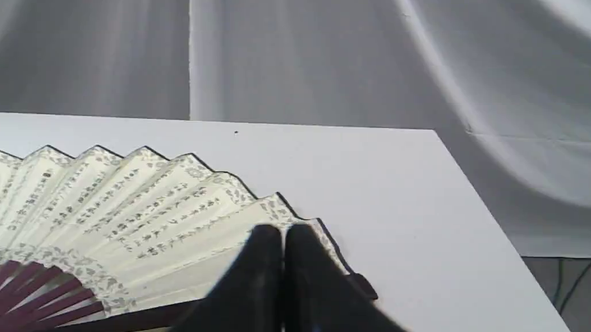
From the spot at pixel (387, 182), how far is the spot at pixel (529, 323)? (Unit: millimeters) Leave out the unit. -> 212
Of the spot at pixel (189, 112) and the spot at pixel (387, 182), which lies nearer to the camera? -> spot at pixel (387, 182)
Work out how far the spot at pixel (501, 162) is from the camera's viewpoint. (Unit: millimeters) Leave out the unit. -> 1612
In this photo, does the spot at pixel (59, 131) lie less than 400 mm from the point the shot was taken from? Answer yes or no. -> no
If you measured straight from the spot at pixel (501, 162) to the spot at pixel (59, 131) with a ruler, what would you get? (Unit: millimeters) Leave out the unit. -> 1332
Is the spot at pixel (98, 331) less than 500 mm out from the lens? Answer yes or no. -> yes
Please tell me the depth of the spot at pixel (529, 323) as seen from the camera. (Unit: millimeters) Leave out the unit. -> 406
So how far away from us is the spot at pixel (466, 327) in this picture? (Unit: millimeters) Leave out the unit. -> 398
